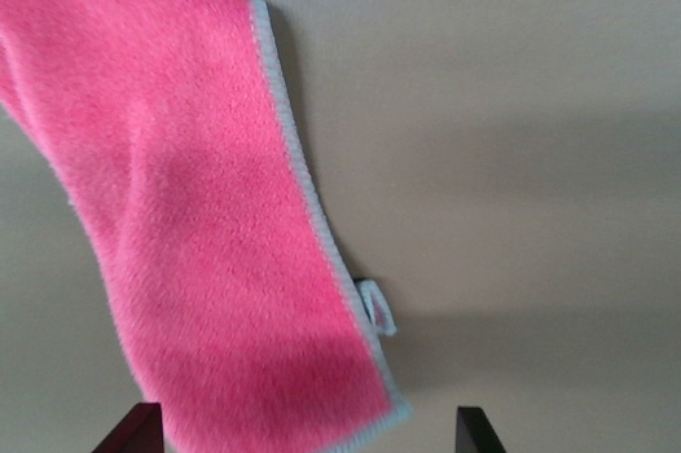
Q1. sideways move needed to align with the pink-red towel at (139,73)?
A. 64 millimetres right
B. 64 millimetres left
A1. B. 64 millimetres left

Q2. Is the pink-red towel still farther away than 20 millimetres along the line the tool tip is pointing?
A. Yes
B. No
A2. A. Yes

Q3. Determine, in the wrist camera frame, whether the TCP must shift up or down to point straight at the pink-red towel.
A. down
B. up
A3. B. up

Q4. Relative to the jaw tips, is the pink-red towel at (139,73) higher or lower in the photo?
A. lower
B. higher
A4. B. higher

